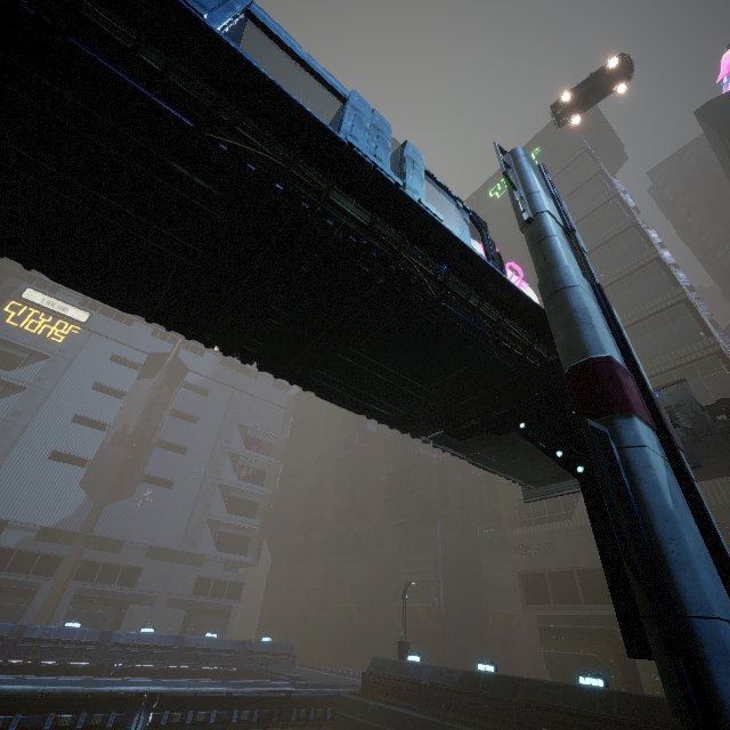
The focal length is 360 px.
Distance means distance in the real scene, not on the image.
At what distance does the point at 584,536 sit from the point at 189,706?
3079cm

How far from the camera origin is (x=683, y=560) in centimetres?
433

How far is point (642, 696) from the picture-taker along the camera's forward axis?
14.6 meters

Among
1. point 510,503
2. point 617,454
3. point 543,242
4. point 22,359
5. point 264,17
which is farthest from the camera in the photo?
point 22,359

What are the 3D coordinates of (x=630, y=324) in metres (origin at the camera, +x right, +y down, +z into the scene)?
(25.91, -3.96, 35.66)

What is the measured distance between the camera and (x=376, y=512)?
175 ft

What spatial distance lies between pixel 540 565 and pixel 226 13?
40.2m

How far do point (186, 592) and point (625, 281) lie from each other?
7188 cm

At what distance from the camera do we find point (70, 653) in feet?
93.4

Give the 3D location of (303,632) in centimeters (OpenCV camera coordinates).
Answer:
(-906, 3971, 5419)

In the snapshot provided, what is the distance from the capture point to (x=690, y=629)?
399 cm

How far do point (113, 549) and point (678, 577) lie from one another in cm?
7012

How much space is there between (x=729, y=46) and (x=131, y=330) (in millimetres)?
89468

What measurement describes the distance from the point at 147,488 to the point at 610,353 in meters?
68.0

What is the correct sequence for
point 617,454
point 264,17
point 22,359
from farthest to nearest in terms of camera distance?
point 22,359 → point 264,17 → point 617,454

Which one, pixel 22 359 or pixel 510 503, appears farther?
pixel 22 359

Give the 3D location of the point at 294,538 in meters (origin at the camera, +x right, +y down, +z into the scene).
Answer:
(-13.24, 32.82, 68.88)

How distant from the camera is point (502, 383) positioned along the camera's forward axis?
8.48 m

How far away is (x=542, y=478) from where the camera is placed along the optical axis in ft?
42.9

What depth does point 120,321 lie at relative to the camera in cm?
6944

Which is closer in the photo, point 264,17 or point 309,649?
point 264,17

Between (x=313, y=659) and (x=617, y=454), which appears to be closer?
(x=617, y=454)

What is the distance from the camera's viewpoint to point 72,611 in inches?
1865
